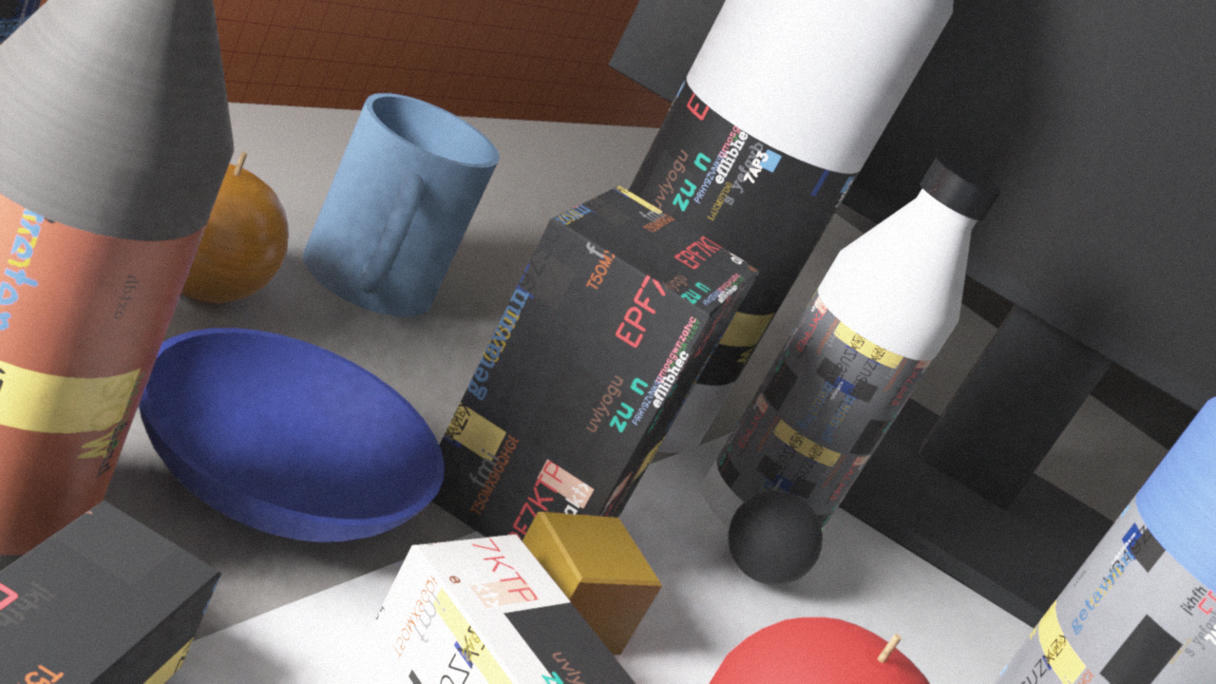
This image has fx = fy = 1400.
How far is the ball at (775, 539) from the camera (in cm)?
58.1
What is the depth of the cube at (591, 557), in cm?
49.4
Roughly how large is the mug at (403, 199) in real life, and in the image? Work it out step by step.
Actual size ≈ 10.5 cm
Endpoints: (359, 306), (441, 108)
Size in the image = sqrt((441 - 359)^2 + (306 - 108)^2) = 214 px
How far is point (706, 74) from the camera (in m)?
0.601
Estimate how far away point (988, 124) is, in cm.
69.7
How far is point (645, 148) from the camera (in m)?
1.067
